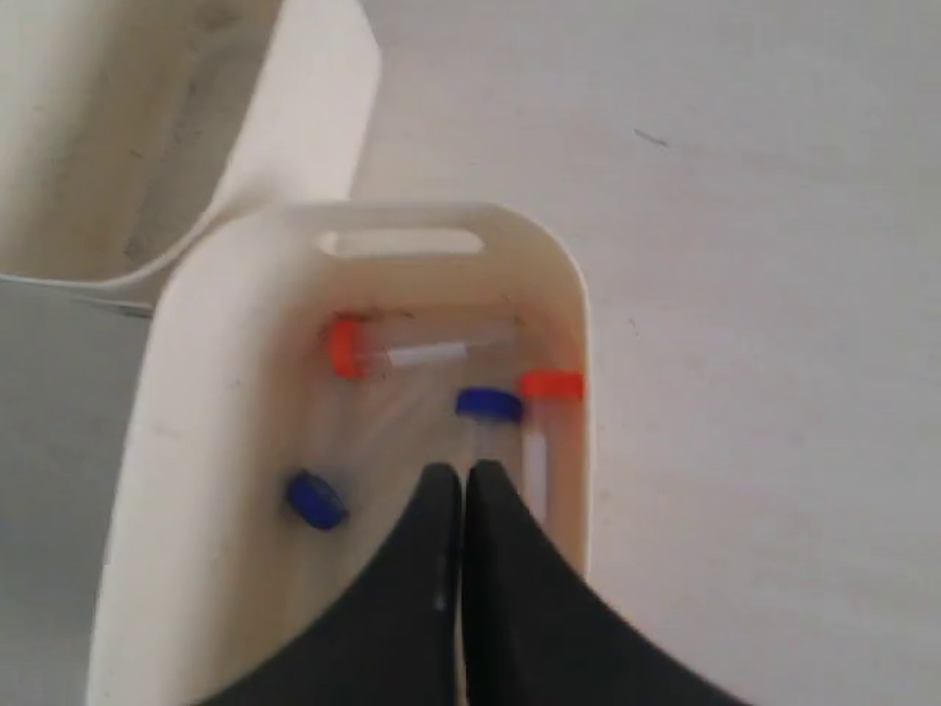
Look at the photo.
Give the straight-line distance between the orange cap at (344, 334) and the tool tip. Measure in inches. Round it. Write numbers in words. -> Twelve inches.
What is the separation between the fingertips and the blue cap at (478, 403)? Measure in inches. Round it. Write numbers in words. -> Ten inches.
